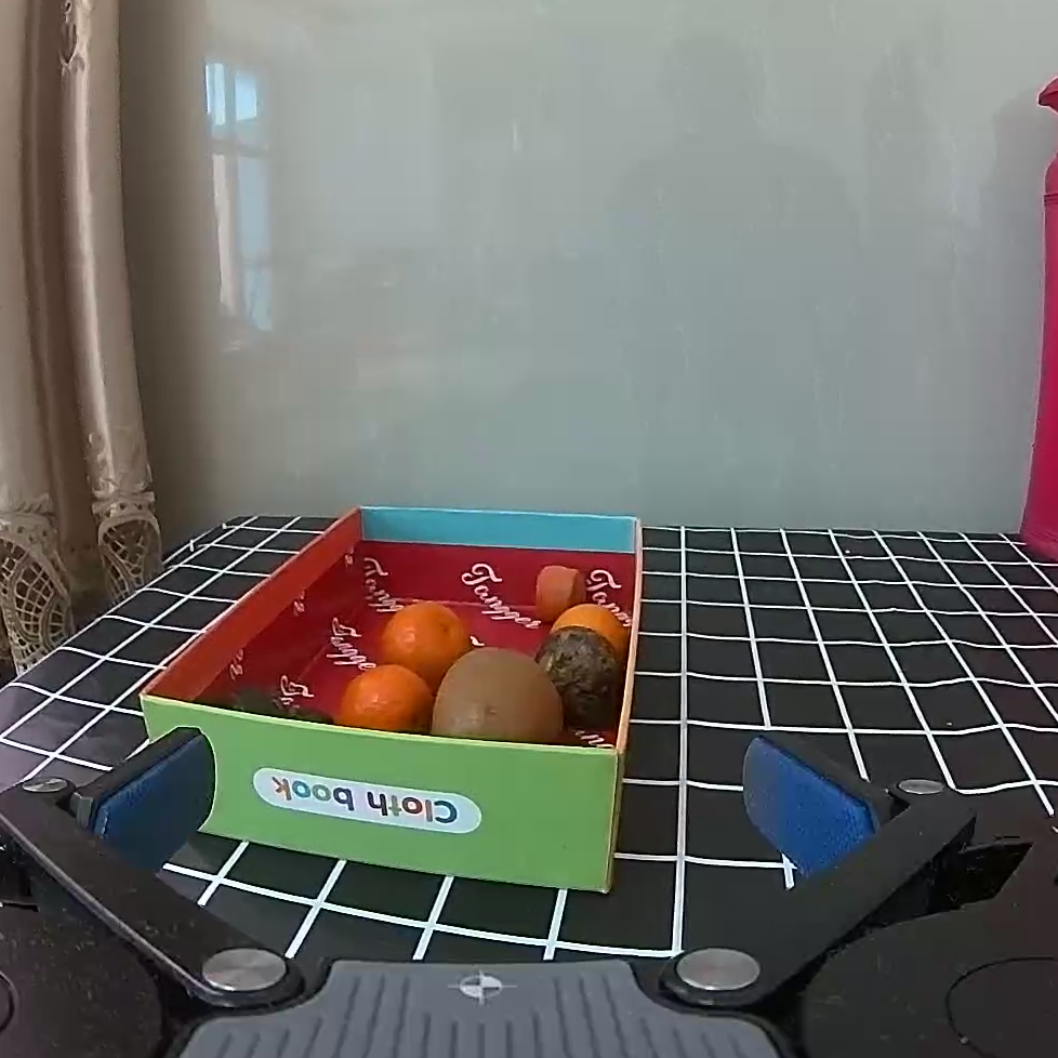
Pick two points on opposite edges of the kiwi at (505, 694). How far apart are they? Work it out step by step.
Physical span ≈ 4.7 cm
Endpoints: (438, 689), (560, 699)
Apparent span = √((560 - 438)² + (699 - 689)²) = 122 px
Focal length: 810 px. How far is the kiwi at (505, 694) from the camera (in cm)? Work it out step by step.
Distance from the camera = focal length · physical span / apparent span = 810 · 4.7 / 122 = 31.2 cm
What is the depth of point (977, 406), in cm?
57.7
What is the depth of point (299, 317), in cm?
67.2
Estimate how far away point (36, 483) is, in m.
0.611
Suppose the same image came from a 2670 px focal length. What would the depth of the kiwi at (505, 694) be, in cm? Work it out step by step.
Distance from the camera = focal length · physical span / apparent span = 2670 · 4.7 / 122 = 102.9 cm
